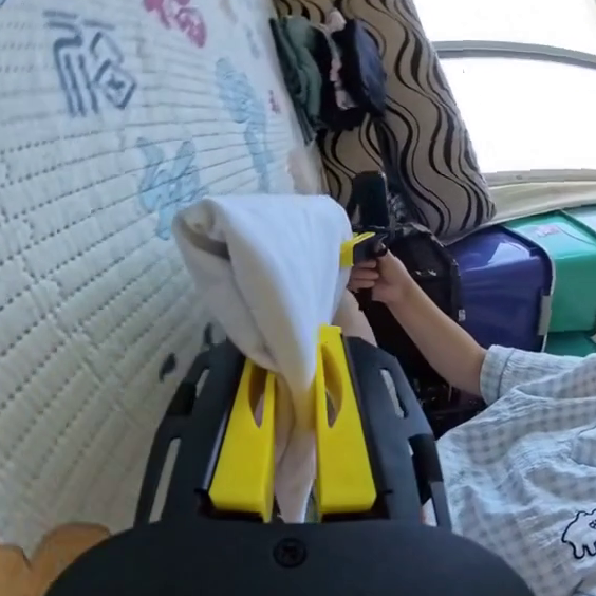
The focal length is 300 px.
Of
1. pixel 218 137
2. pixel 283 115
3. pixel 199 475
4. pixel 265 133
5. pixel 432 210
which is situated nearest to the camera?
pixel 199 475

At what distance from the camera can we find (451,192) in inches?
40.67

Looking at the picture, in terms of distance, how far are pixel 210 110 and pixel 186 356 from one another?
0.227 metres

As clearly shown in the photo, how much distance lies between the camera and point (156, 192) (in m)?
0.170

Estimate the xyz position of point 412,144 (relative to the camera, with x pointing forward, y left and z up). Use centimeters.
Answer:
(98.6, -42.6, 57.9)

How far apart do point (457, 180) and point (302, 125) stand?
0.667m

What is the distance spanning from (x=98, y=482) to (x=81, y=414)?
3.3cm

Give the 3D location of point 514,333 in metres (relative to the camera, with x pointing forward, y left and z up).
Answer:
(0.916, -0.794, -0.118)

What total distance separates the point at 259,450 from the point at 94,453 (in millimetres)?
93

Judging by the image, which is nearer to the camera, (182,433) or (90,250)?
(182,433)

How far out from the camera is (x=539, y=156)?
1286 millimetres

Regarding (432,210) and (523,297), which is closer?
(523,297)

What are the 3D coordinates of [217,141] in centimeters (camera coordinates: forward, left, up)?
(25.3, 7.5, 14.8)

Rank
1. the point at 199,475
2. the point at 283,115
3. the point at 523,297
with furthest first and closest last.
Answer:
the point at 523,297 > the point at 283,115 > the point at 199,475

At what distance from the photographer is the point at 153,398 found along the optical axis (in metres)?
0.146

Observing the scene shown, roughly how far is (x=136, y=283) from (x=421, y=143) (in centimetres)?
115.0

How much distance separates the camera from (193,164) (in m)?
0.212

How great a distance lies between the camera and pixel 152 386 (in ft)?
0.483

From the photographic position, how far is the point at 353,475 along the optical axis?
62 millimetres

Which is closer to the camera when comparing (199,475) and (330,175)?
(199,475)

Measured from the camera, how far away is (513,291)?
2.864 feet

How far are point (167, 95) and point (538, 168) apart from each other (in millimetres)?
1979

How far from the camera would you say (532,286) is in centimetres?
84.3
